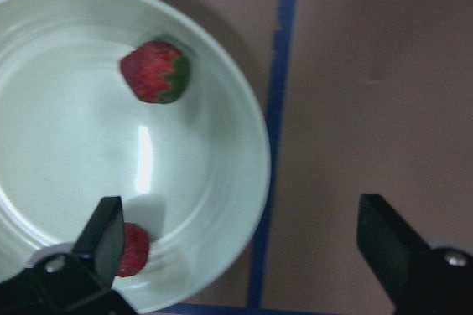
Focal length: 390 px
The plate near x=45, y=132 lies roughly 0.13 metres from the fingertips.
